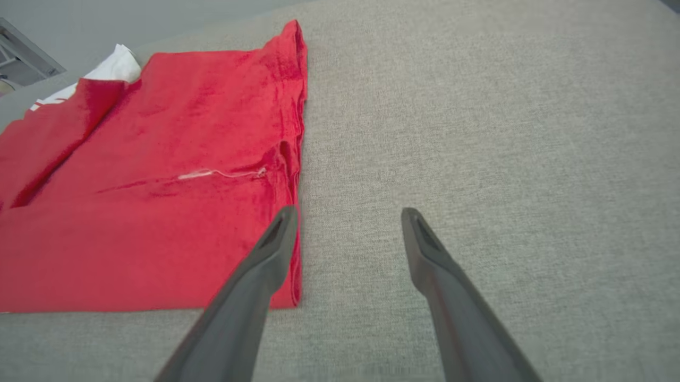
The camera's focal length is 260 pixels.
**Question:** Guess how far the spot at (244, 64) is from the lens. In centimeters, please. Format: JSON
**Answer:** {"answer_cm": 24.4}

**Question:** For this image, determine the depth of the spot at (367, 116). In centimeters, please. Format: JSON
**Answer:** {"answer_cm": 19.5}

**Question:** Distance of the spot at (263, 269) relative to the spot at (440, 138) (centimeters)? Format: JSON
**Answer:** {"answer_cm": 14.7}

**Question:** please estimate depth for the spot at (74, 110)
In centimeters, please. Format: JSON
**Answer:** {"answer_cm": 24.0}

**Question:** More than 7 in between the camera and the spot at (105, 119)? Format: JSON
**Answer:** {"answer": true}

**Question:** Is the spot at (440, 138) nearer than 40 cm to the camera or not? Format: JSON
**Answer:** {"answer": true}

